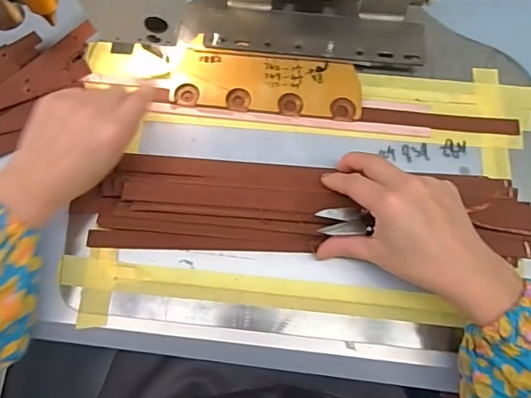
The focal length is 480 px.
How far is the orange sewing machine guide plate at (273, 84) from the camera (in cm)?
46.6
